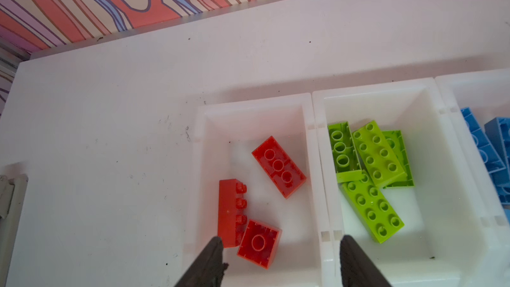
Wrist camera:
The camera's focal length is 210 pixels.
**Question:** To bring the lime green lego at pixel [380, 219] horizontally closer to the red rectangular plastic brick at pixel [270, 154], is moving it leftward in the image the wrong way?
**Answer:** no

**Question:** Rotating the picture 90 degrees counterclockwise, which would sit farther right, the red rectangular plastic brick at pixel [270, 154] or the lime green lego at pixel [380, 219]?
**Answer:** the lime green lego

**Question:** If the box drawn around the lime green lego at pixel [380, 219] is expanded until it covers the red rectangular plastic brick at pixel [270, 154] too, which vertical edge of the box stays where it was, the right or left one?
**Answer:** right

